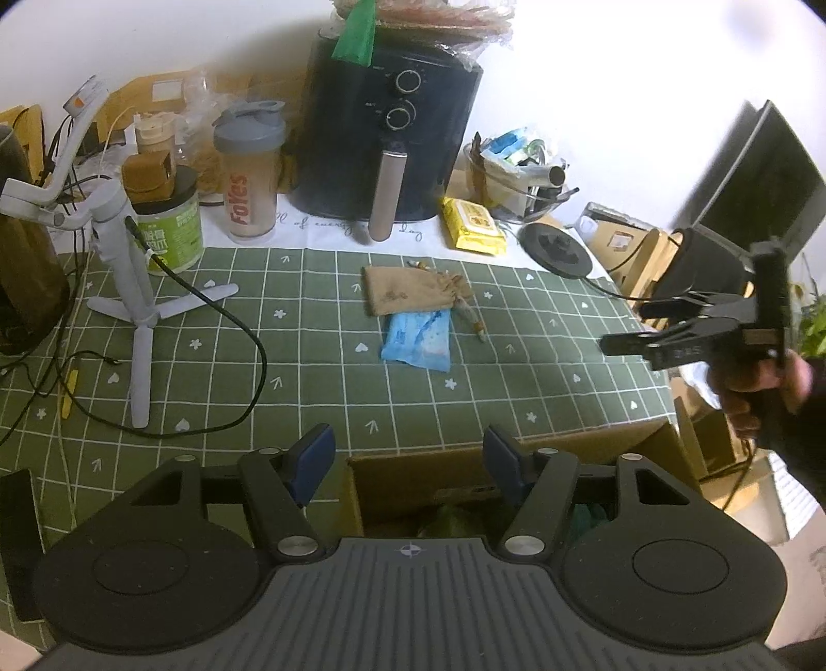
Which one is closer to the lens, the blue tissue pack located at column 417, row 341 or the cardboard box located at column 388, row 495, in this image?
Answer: the cardboard box
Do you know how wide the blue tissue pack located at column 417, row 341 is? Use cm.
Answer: ~7.5 cm
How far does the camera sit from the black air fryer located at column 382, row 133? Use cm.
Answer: ~45.5 cm
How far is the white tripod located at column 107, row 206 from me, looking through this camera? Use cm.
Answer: ~22.8 cm
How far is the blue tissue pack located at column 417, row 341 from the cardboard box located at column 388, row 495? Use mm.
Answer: ~237 mm
